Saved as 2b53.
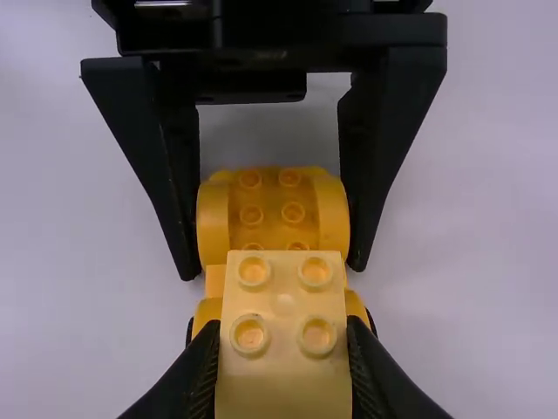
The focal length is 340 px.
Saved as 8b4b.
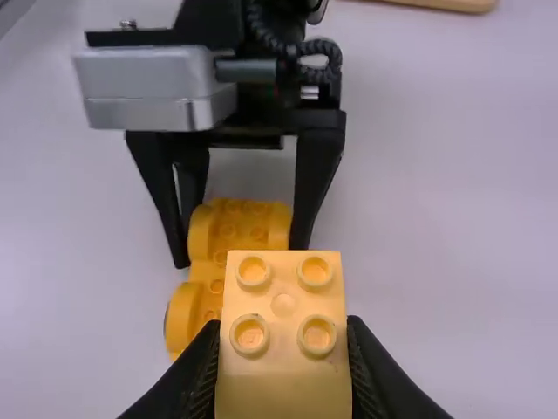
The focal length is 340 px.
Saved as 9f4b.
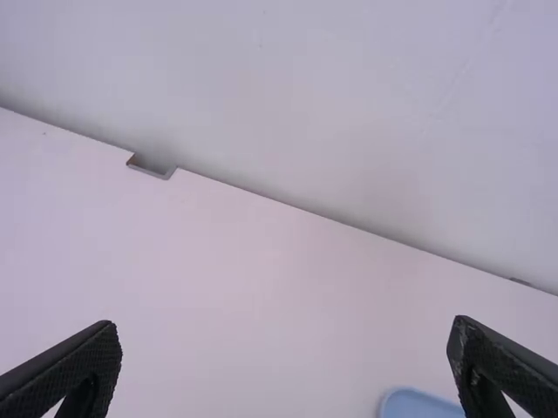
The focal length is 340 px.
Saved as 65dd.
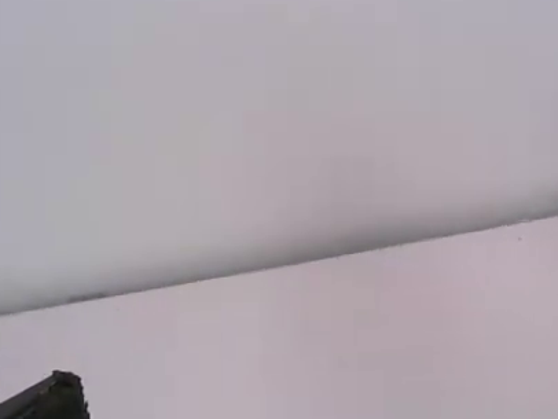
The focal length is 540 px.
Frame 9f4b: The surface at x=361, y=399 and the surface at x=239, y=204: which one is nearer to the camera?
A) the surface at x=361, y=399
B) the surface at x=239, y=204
A) the surface at x=361, y=399
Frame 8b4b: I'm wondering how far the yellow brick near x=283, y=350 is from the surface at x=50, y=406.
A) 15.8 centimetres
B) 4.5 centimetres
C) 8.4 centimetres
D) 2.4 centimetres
A) 15.8 centimetres
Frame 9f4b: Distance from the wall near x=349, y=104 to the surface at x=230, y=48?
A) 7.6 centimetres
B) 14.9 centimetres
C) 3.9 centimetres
B) 14.9 centimetres
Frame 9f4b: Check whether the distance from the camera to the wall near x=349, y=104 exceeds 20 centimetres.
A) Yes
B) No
A) Yes
